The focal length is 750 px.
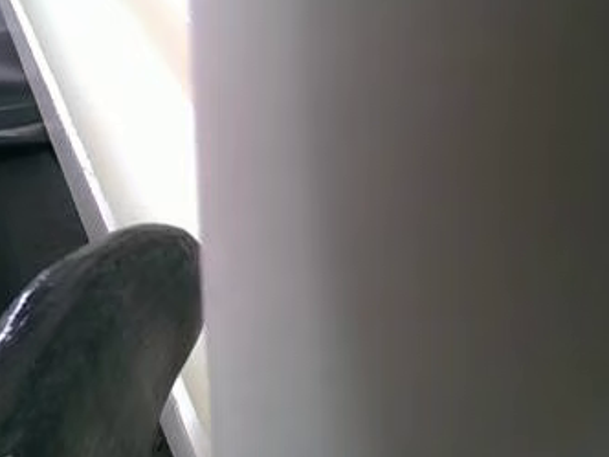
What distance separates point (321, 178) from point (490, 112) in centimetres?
2.1

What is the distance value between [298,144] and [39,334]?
0.101 feet

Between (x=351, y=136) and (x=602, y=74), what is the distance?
2.4 centimetres

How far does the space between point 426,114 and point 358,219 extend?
1.3 centimetres

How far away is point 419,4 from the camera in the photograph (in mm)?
63

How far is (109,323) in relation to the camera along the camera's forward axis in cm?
8.3

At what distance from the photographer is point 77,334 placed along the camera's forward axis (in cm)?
7.5

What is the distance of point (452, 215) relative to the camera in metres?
0.063

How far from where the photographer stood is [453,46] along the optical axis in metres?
0.061

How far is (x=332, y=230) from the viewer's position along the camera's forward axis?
0.242ft

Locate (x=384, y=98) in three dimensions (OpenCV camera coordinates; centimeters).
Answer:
(0.7, -1.2, 6.7)

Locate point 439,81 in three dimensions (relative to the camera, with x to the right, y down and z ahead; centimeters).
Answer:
(1.2, -1.3, 6.2)

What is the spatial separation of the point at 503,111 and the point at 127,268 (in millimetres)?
52

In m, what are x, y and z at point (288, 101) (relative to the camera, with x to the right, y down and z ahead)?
(-0.002, -0.014, 0.080)

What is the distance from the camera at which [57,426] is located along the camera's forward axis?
0.242 feet

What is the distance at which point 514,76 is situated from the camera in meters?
0.059

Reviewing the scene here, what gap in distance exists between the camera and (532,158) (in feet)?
0.194
